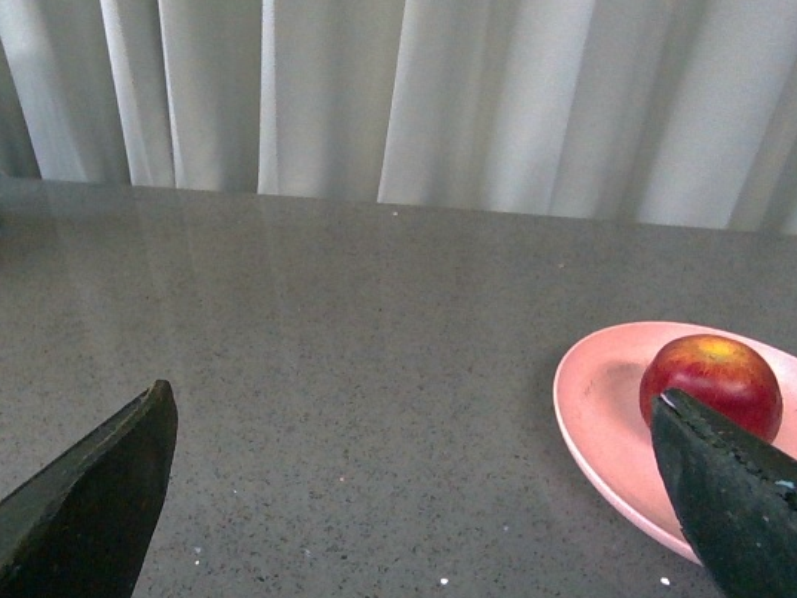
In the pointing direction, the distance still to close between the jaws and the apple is 21 centimeters.
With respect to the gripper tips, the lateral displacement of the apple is 22 centimeters to the right.
